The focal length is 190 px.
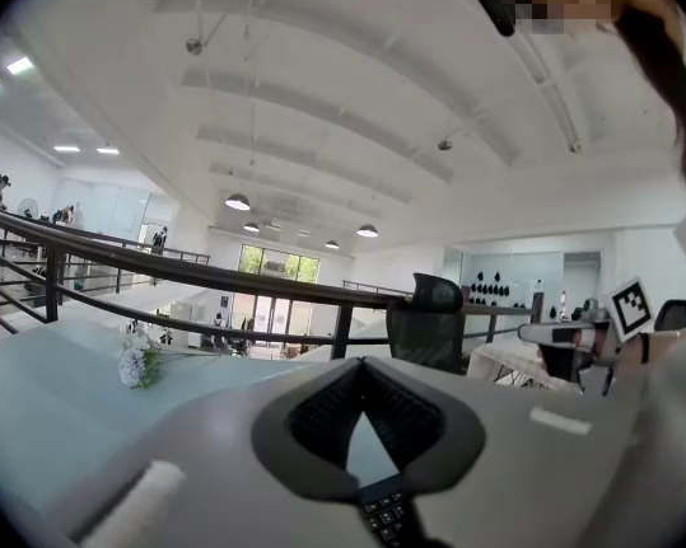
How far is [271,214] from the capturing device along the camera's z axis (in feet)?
18.320

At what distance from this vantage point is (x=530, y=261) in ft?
10.582

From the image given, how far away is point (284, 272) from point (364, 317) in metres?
3.054

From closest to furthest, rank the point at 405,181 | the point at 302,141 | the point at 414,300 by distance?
1. the point at 414,300
2. the point at 302,141
3. the point at 405,181

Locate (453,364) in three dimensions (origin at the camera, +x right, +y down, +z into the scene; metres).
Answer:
(0.538, 0.452, 0.814)

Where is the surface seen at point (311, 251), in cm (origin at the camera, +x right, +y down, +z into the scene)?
(-104.7, -74.9, 621.8)

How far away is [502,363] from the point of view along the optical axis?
96.9 cm

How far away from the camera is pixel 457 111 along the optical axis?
176.8 centimetres

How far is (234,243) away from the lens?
5713 millimetres

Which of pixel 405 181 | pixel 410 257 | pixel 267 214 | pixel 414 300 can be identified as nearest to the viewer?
pixel 414 300

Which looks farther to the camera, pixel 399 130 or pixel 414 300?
pixel 399 130

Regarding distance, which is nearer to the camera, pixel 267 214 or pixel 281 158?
pixel 281 158

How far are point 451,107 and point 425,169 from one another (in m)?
1.426

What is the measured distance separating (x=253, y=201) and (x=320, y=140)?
2.916 meters

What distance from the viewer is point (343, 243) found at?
250.14 inches

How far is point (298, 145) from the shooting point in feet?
10.770

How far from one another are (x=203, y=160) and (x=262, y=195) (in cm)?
173.8

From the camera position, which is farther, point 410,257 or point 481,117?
point 410,257

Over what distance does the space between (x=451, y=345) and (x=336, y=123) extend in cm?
331.4

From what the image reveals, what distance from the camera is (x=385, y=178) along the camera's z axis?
12.592 ft

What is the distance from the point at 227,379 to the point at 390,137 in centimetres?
371.7

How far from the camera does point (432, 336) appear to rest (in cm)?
81.1

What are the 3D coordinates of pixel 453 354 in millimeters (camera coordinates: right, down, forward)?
(542, 404, 830)
